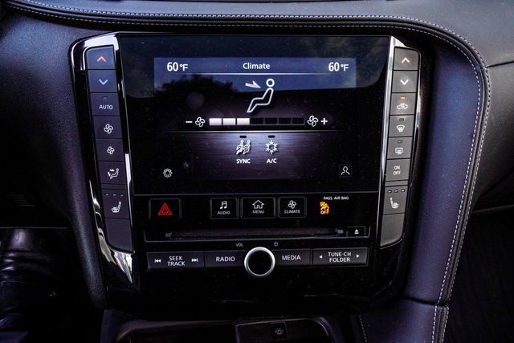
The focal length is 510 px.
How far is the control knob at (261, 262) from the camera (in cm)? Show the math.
Edges: (243, 262), (275, 262)
True size ~ 2.5 cm
Size in pixels = 275 - 243 = 32 px
Depth = focal length * true size / size in pixels = 510 * 2.5 / 32 = 39.8 cm
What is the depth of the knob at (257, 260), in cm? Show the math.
Edges: (243, 262), (275, 262)
True size ~ 2.5 cm
Size in pixels = 275 - 243 = 32 px
Depth = focal length * true size / size in pixels = 510 * 2.5 / 32 = 39.8 cm
